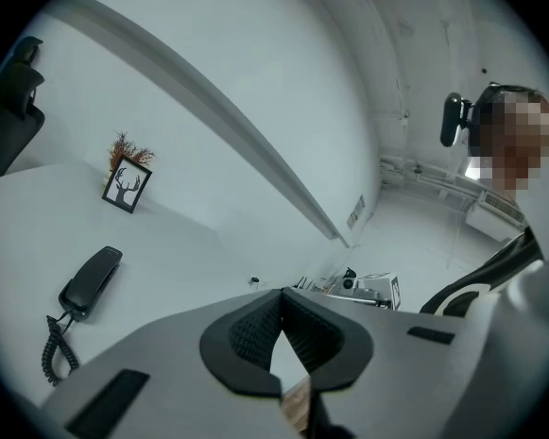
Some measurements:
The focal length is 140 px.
(1) Please estimate how far the surface at x=319, y=128 lies from the surface at x=404, y=181. A rough figure will do.
Solution: About 223 cm.
(2) Kindly provide the distance between the surface at x=363, y=164 and the surface at x=180, y=182. A rough figure will do.
Solution: About 207 cm.
(3) How far would I have to move to get from the surface at x=262, y=204 to the surface at x=375, y=205 in a straight line? A rough figure will do.
Solution: About 259 cm.
